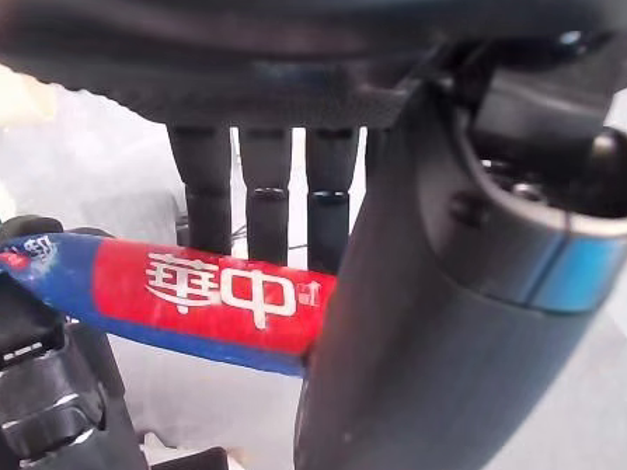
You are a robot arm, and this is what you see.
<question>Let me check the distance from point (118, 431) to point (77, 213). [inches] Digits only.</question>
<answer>19.5</answer>
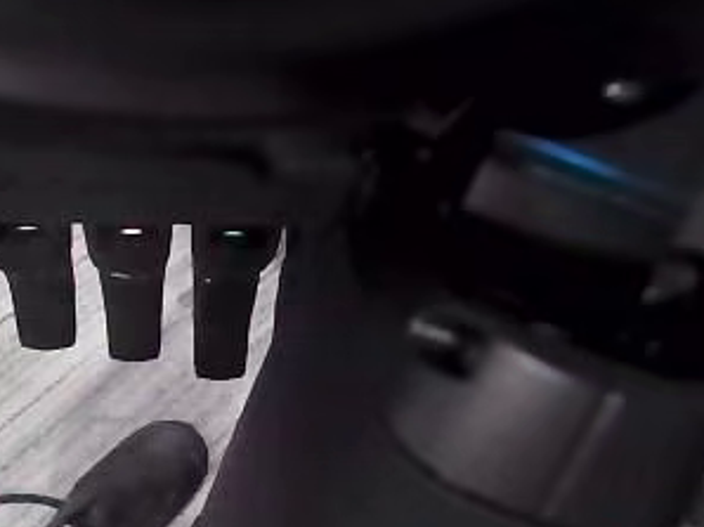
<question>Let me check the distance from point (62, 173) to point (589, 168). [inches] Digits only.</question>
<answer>1.8</answer>
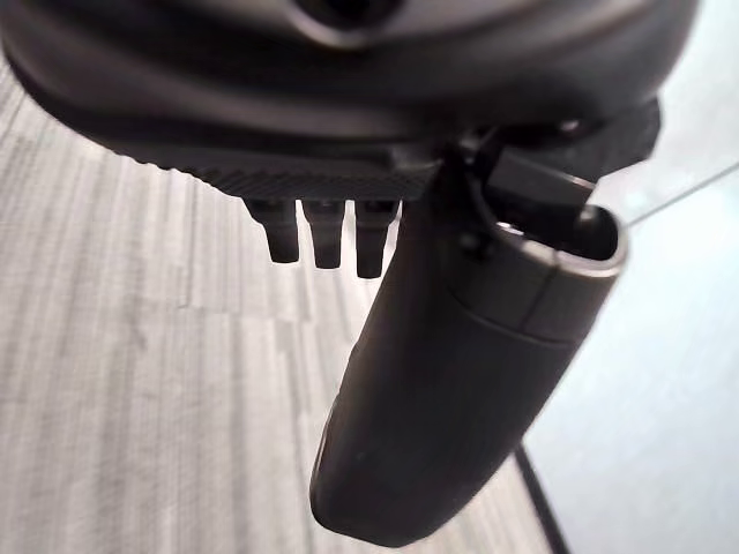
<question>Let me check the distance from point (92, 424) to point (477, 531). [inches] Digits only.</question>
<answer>37.1</answer>
